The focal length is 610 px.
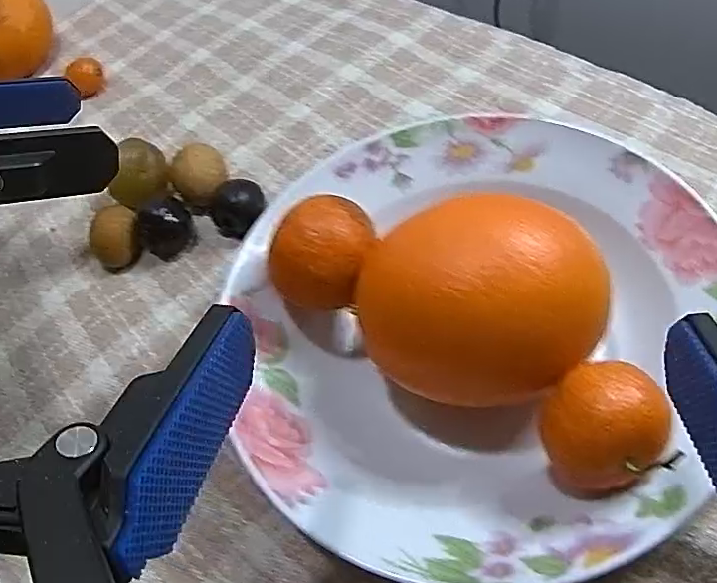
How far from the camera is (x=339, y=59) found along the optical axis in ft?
1.059

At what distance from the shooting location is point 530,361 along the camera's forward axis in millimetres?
159

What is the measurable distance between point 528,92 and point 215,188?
162 mm

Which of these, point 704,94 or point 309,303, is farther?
point 704,94

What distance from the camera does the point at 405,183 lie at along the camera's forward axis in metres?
0.239

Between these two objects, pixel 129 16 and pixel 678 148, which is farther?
pixel 129 16

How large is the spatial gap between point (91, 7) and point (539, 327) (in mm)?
433

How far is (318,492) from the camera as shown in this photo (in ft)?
0.565

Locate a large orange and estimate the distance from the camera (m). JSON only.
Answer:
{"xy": [486, 298], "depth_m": 0.157}

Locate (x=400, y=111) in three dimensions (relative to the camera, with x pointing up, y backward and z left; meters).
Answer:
(0.089, -0.295, -0.020)

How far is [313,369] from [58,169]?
0.104 meters

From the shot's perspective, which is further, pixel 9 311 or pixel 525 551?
pixel 9 311

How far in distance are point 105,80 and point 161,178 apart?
12.9 cm

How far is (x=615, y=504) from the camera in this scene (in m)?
0.156

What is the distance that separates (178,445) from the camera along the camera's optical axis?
0.293ft

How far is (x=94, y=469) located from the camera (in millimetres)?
78

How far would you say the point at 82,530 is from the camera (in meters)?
0.067

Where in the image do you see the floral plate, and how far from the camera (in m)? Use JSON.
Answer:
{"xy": [690, 224], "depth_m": 0.195}

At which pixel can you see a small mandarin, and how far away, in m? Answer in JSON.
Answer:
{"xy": [319, 251], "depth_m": 0.188}

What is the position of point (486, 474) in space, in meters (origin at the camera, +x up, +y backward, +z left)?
(-0.059, -0.186, -0.038)
